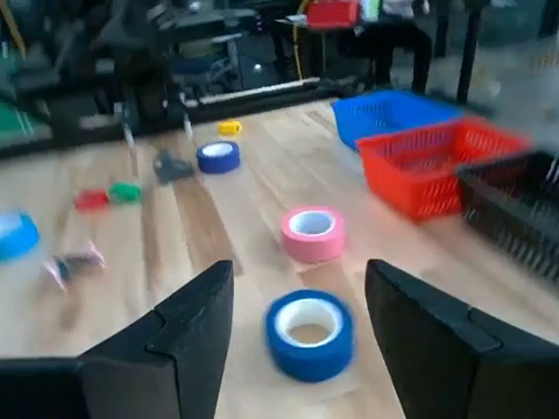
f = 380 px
how much do we translate the arm in the plane normal to the approach direction to target the blue tape roll @ (x=309, y=332)
I need it in centimetres. Roughly is fine. 2 cm to the right, then 13 cm down
am I lined up on the pink tape roll @ (x=315, y=234) to within 4 cm
(Y/N) N
If the gripper moves 36 cm in the direction it points, is it still short of the pink tape roll @ (x=315, y=234), or not? (Y/N) N
In the direction the gripper is pointing, how far off is the blue tape roll @ (x=309, y=332) in centimetres? Roughly is fine. 14 cm
